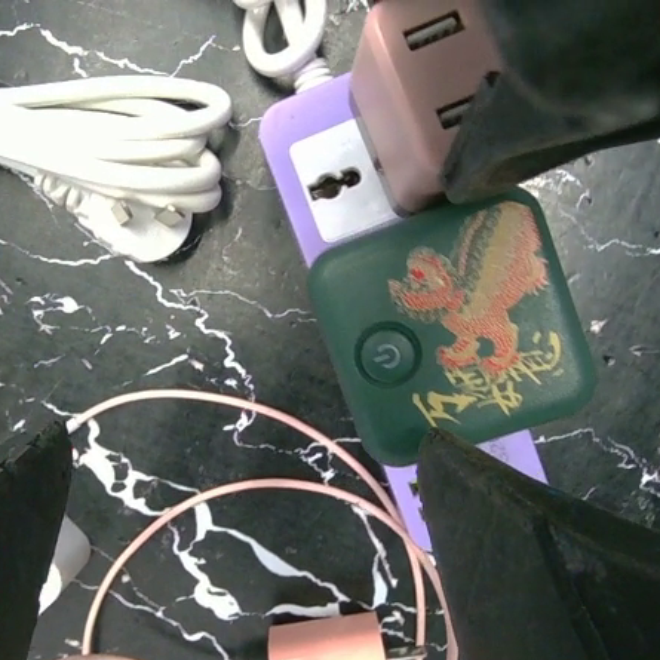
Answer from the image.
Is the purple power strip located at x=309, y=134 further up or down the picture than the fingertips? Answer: up
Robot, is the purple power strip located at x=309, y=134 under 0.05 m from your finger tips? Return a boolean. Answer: false
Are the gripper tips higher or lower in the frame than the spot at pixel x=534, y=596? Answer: higher
